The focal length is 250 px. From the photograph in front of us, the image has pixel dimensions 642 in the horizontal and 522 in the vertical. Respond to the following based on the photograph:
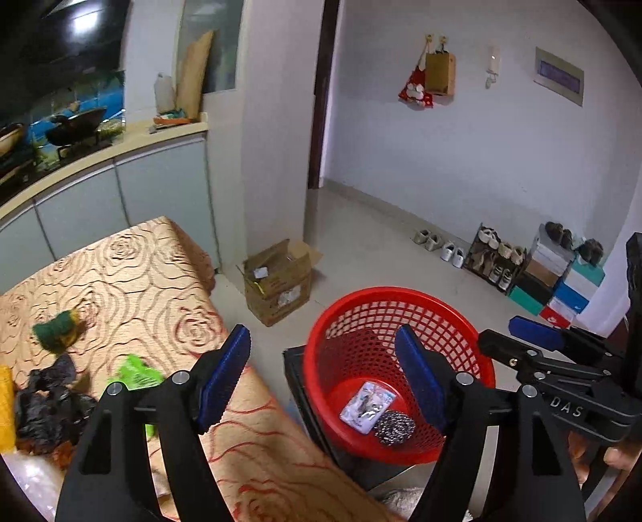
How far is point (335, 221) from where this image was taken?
1.821m

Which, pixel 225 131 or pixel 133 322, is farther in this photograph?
pixel 225 131

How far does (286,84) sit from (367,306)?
0.778 meters

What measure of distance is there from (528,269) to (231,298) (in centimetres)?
179.8

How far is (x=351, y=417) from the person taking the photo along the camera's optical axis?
1.005ft

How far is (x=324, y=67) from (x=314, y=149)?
795 millimetres

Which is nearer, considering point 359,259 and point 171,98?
point 171,98

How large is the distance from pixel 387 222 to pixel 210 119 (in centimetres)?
151.6

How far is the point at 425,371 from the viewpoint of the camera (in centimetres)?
8.0

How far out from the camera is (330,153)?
2.175 metres

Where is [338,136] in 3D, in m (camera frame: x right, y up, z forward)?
(0.165, 1.178, 2.020)

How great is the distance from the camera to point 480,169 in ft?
4.403

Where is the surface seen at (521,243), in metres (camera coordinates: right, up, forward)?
(1.412, 0.163, 1.317)

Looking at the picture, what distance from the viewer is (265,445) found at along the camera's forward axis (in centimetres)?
14.2

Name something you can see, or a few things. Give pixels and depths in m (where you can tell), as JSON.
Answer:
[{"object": "green-yellow sponge", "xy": [56, 330]}, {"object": "red mesh basket", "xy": [333, 321]}, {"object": "green wrapper", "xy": [133, 375], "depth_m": 0.145}, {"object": "counter", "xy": [121, 181], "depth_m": 0.632}, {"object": "printed tissue packet", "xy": [367, 406], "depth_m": 0.307}, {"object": "gold rose tablecloth", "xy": [132, 282], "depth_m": 0.247}]

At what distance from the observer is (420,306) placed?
0.294m

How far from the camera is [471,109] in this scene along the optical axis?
1.172 meters

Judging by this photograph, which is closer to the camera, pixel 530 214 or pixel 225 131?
pixel 225 131
